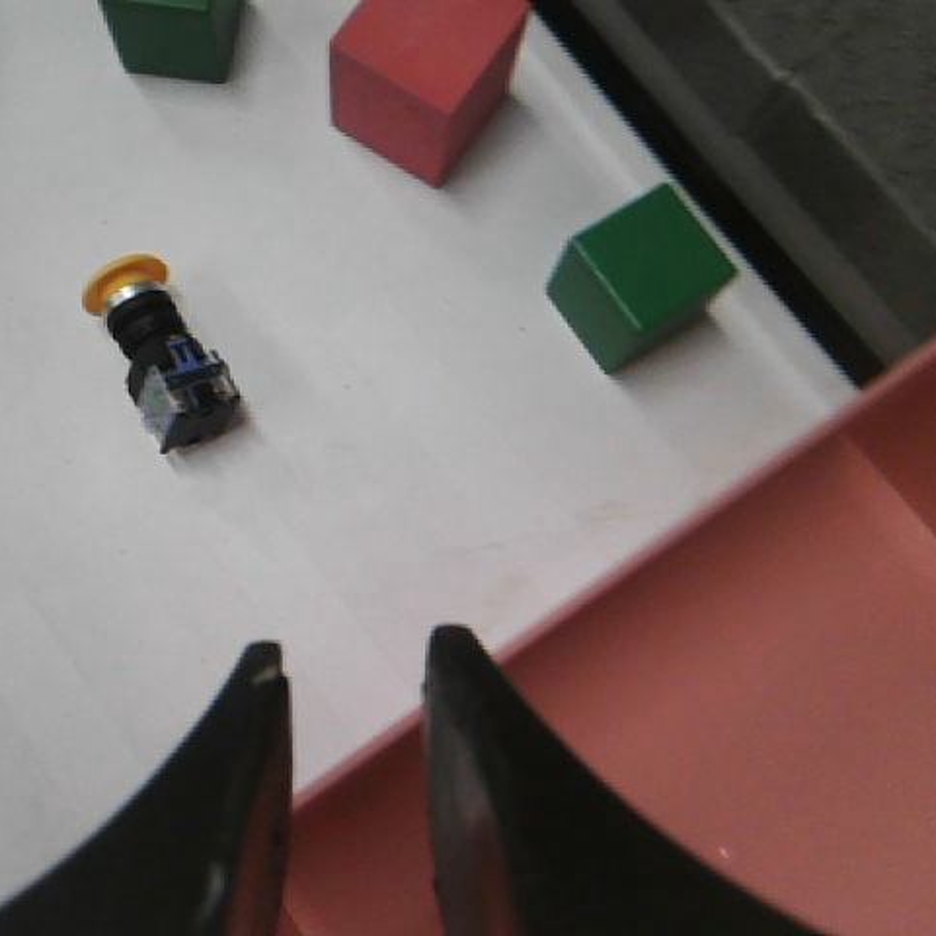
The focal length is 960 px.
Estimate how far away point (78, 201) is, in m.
0.436
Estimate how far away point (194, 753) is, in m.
0.086
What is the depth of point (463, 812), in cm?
8.8
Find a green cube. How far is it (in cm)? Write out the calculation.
Position in the image: (636, 277)
Opposite edges: (572, 325), (703, 227)
Apparent size = sqrt((703 - 572)^2 + (325 - 227)^2) = 164 px
True size: about 6.4 cm
Depth = focal length * true size / apparent size = 960 * 6.4 / 164 = 37.5 cm
